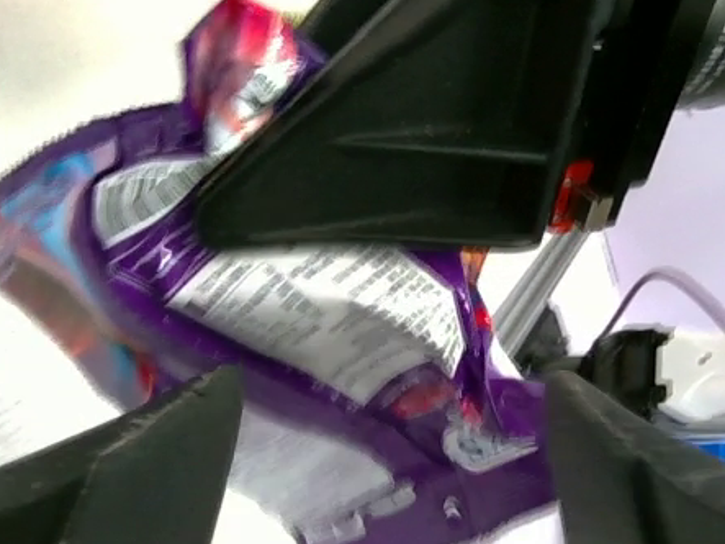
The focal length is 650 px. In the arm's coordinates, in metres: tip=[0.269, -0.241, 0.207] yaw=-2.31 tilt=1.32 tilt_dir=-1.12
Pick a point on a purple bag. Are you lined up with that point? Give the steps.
Purple bag: pixel (388, 444)
Spot straight below the gripper: (341, 387)
Gap right in the picture ≈ 0.022 m
Gap up in the picture ≈ -0.014 m
Picture right, in the arm's axes = (cos(yaw), sin(yaw)) = (cos(-2.31), sin(-2.31)) = (-0.674, -0.739)
Picture up, in the arm's axes = (-sin(yaw), cos(yaw)) = (0.739, -0.674)
Move = gap right × picture right + gap up × picture up = 0.022 × (-0.674, -0.739) + (-0.014) × (0.739, -0.674) = (-0.025, -0.007) m
Target = tip + move = (0.269, -0.241) + (-0.025, -0.007) = (0.244, -0.248) m
Length of the move = √((-0.025)² + (-0.007)²) = 0.026 m
Lined up (within 0.02 m)? 0.026 ≥ 0.02, so no
